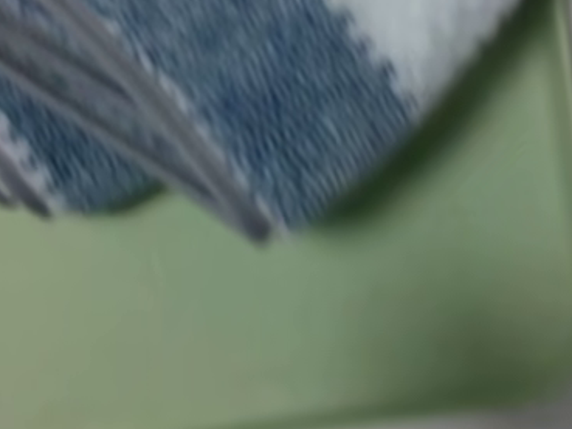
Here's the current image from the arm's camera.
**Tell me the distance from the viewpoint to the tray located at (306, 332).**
~0.290 m

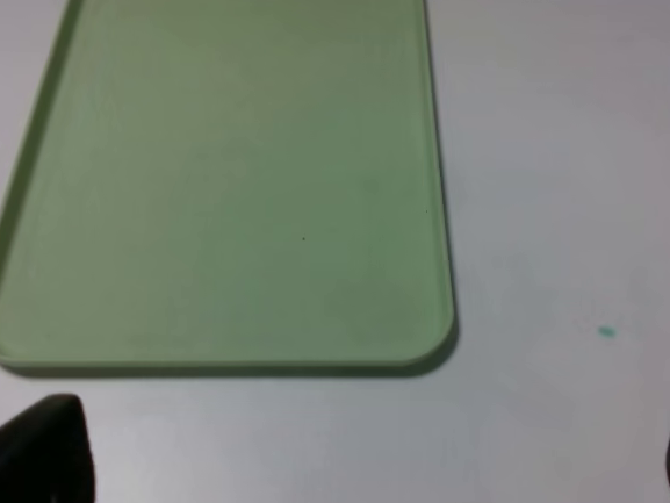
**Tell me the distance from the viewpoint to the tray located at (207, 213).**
~0.417 m

